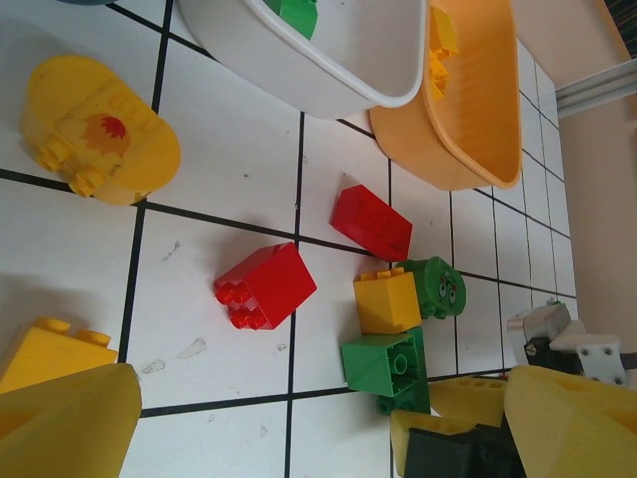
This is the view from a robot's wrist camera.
Suppose the red brick located at x=264, y=286 is pushed on its left side, camera view. Does it slide toward the yellow dome?
=> no
In the camera image, does the yellow dome fail to be on the gripper's left?
=> no
If you slide a card upward over the picture from the bottom, which of the red brick located at x=264, y=286 or the yellow dome disappears sooner?
=> the red brick
Which of the red brick located at x=264, y=286 or the yellow dome leaves more empty space between itself and the top of the image?
=> the red brick
